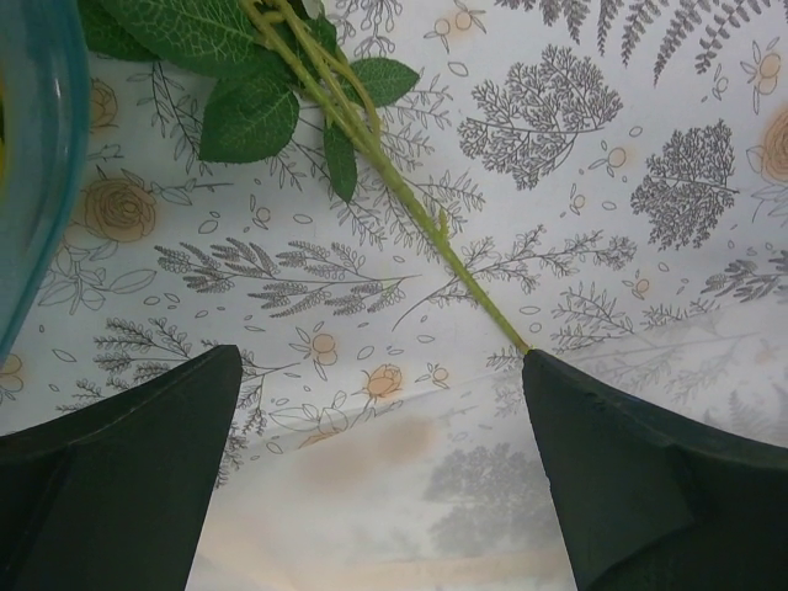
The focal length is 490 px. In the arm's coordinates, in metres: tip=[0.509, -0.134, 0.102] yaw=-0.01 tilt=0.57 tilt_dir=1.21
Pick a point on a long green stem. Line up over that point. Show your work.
Long green stem: at (340, 111)
Going straight down, the gripper lands at: (345, 280)
Gap right in the picture ≈ -0.002 m
Gap up in the picture ≈ 0.073 m
Picture right, in the arm's axes = (cos(yaw), sin(yaw)) = (cos(-0.01), sin(-0.01)) = (1.000, -0.010)
Picture up, in the arm's axes = (-sin(yaw), cos(yaw)) = (0.010, 1.000)
Move = gap right × picture right + gap up × picture up = -0.002 × (1.000, -0.010) + 0.073 × (0.010, 1.000) = (-0.001, 0.073) m
Goal = tip + move = (0.509, -0.134) + (-0.001, 0.073) = (0.508, -0.061) m
Distance to move = √((-0.001)² + 0.073²) = 0.073 m
Lined up already (within 0.02 m)? 0.073 ≥ 0.02, so no
